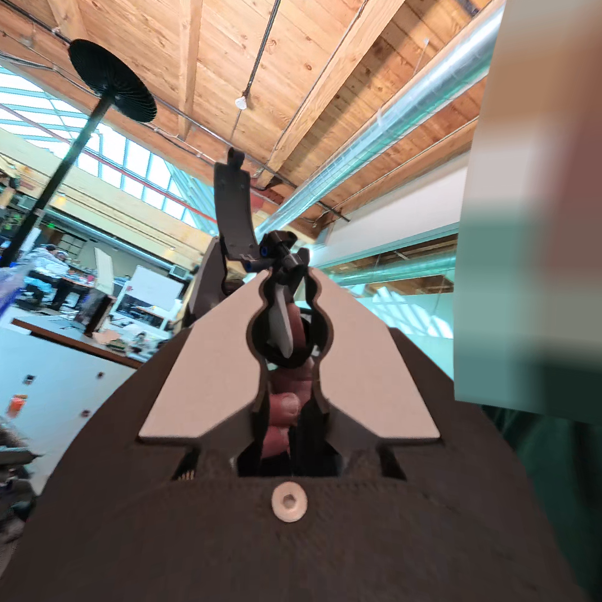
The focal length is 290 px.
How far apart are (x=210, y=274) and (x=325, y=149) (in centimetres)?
391.5

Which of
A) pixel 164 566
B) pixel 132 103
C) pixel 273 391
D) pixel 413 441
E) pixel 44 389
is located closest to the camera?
pixel 164 566

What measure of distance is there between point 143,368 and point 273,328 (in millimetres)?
119

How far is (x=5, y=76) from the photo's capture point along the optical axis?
441.9cm

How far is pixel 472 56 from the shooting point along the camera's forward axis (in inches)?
55.46

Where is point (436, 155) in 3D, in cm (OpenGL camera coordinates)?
(130.7, 141.8, -286.7)

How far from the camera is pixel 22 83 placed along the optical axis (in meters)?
4.487

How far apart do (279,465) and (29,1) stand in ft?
17.683

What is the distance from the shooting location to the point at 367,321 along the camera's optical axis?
9.8cm

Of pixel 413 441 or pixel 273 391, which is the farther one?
pixel 273 391

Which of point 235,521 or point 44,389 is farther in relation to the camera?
point 44,389

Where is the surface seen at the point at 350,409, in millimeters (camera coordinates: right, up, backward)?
(11, -25, -69)

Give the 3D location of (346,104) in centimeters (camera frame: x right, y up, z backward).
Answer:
(44.2, 196.2, -290.9)

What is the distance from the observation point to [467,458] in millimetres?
60

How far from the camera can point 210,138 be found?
4218mm

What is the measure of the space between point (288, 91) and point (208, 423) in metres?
3.665

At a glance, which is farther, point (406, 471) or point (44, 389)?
point (44, 389)

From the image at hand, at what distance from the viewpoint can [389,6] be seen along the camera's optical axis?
181.0cm

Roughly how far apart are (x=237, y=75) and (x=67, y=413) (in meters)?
3.700

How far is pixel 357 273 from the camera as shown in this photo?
457.7cm

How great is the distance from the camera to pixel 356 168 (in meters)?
2.447

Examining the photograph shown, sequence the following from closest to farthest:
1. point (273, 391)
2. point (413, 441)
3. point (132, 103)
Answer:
point (413, 441) < point (273, 391) < point (132, 103)

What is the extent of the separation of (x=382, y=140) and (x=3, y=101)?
6460 mm
